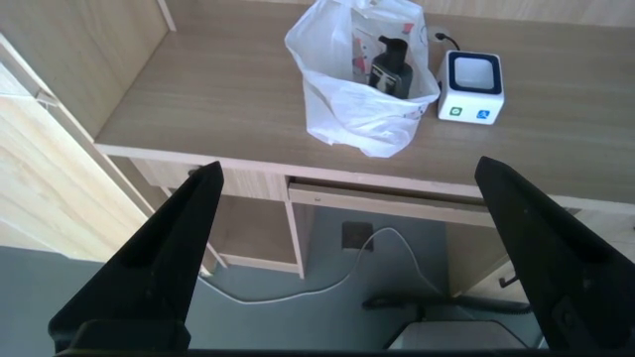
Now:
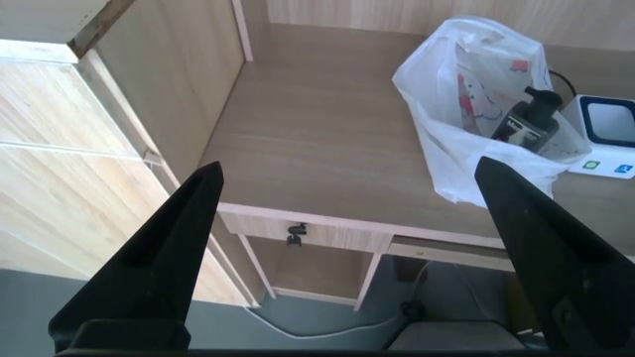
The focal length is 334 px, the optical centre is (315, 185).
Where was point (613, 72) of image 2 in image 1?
[503, 38]
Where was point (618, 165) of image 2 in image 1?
[477, 110]
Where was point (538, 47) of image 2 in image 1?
[418, 9]
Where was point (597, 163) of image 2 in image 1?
[460, 109]
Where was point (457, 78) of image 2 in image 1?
[352, 41]
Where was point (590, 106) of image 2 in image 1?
[457, 60]
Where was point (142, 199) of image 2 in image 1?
[52, 145]
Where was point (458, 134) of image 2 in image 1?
[323, 79]
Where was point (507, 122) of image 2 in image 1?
[374, 71]
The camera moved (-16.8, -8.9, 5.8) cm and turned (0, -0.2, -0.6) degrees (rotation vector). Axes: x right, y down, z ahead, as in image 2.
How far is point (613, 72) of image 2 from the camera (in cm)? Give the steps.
Same point in image 1: (503, 38)
Lens distortion: small
With the camera's turn undone = (503, 38) rotated by (0, 0.2, 0.6) degrees = (506, 40)
Shift in x = 506 - 613 = -107 px
Pixels from centre = 506 - 315 = 191 px
Depth = (focal length · move right - pixels from centre · move ahead) / shift = (334 · (-16.8) - 191 · 5.8) / (-107) = (-5611.2 - 1107.8) / (-107) = -6719 / (-107) = 62.8 cm
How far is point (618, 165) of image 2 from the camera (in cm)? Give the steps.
Same point in image 1: (477, 110)
Lens distortion: small
With the camera's turn undone = (477, 110) rotated by (0, 0.2, 0.6) degrees = (479, 112)
Shift in x = 479 - 618 = -139 px
Pixels from centre = 479 - 315 = 164 px
Depth = (focal length · move right - pixels from centre · move ahead) / shift = (334 · (-16.8) - 164 · 5.8) / (-139) = (-5611.2 - 951.2) / (-139) = -6562.4 / (-139) = 47.2 cm
